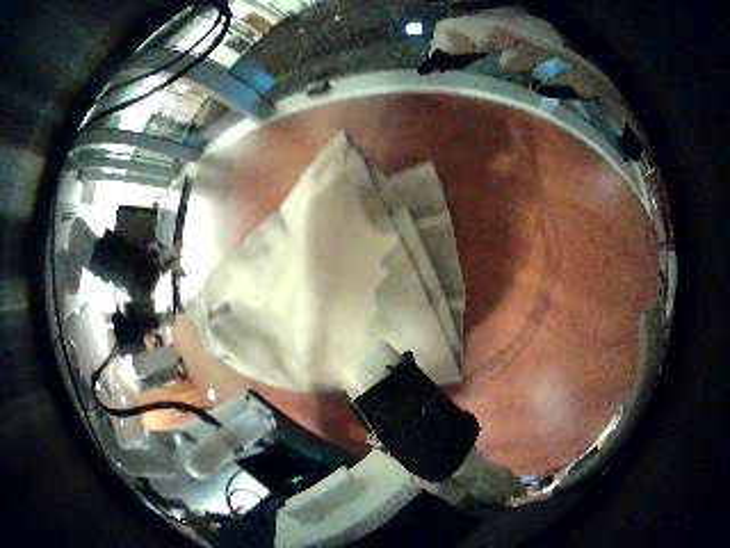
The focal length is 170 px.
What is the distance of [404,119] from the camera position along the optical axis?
7.15 inches

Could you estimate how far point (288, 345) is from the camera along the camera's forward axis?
0.223 meters

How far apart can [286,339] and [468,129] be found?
375mm

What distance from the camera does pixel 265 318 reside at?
242mm

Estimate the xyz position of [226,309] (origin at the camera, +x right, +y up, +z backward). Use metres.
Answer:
(-0.226, -0.068, -0.244)

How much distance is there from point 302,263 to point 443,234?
159mm

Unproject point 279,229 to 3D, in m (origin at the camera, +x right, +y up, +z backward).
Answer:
(-0.118, 0.059, -0.235)

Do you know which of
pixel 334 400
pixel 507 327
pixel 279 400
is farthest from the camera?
pixel 279 400

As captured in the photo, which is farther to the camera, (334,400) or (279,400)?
(279,400)

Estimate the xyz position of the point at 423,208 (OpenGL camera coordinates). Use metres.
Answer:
(0.068, 0.064, -0.170)

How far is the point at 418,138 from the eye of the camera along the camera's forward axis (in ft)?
0.580

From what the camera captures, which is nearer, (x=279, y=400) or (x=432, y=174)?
(x=432, y=174)

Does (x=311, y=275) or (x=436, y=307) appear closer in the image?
(x=436, y=307)

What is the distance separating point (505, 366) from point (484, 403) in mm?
58

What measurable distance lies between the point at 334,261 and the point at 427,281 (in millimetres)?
101

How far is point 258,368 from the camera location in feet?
0.702

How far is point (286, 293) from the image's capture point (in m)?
0.230

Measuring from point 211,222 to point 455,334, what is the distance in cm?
58.8

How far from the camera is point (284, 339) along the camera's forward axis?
0.227 meters

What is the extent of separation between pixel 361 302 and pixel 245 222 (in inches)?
11.55

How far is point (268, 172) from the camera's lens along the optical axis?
278 mm

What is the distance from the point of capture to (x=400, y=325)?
0.166 metres

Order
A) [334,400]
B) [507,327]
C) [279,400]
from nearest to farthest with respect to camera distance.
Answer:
1. [507,327]
2. [334,400]
3. [279,400]
